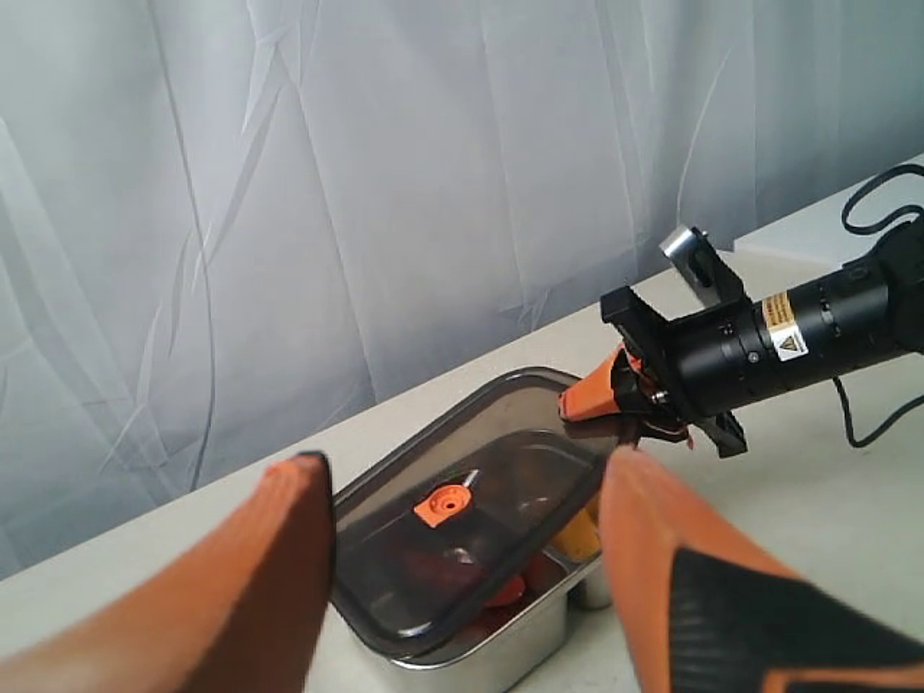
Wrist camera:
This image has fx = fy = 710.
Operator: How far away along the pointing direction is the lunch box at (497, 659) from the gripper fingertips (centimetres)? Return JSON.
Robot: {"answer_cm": 21.4}
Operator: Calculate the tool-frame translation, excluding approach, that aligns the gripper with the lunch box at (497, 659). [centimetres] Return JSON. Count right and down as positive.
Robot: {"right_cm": 1.9, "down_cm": 25.8}
